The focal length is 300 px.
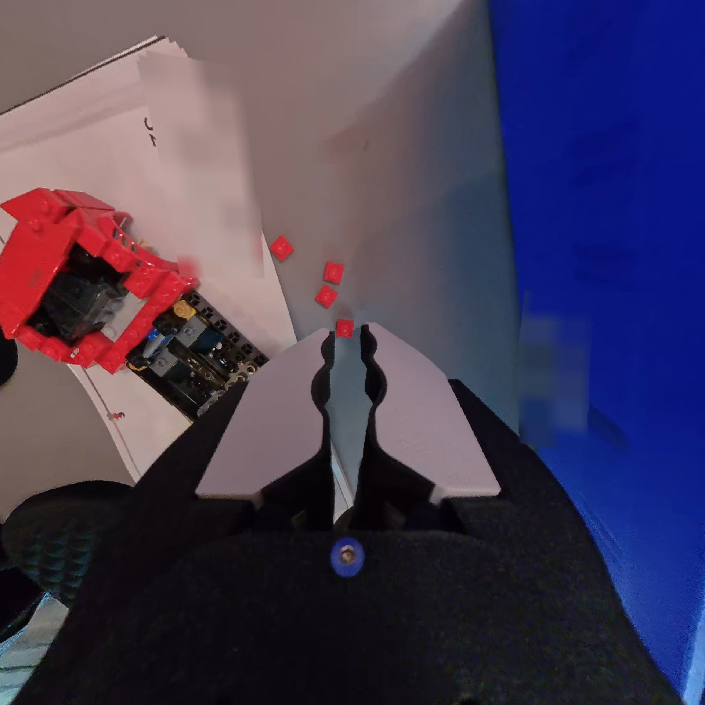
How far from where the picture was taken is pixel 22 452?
194 mm

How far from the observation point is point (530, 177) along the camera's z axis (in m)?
0.096

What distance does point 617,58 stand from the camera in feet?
0.170

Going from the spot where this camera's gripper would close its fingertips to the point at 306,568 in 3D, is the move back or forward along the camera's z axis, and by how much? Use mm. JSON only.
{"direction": "back", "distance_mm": 96}

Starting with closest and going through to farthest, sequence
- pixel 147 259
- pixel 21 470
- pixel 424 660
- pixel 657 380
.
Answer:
pixel 424 660 < pixel 657 380 < pixel 147 259 < pixel 21 470

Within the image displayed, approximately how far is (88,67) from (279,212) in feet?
0.272

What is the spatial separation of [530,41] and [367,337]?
9.7 centimetres

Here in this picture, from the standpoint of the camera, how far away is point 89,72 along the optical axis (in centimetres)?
11.1

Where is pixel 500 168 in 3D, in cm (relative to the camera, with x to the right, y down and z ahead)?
(5.9, -7.4, 11.8)

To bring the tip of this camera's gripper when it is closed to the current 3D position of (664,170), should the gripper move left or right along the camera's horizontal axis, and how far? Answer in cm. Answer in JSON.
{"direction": "right", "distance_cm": 5.2}

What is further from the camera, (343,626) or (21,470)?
(21,470)

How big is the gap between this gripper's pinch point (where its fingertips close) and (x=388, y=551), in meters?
0.104

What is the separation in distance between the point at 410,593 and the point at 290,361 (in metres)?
0.074

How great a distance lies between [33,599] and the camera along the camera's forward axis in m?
0.247

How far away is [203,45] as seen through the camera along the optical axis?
107 mm

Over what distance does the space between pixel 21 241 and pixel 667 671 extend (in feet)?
0.779

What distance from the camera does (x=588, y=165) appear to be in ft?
0.218

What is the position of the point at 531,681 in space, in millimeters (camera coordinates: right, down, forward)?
(23, 42, 38)

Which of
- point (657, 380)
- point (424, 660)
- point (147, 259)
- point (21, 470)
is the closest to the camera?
point (424, 660)

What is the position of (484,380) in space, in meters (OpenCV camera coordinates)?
(0.070, 0.015, 0.158)

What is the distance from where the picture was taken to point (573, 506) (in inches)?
2.38

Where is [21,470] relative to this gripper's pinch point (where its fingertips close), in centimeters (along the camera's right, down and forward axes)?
(-22.4, 9.0, 5.8)

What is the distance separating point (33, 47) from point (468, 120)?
0.163 metres

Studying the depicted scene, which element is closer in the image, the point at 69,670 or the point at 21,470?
the point at 69,670

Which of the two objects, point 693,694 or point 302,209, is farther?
point 302,209

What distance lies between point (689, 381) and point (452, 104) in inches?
4.56

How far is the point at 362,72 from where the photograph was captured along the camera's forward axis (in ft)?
0.354
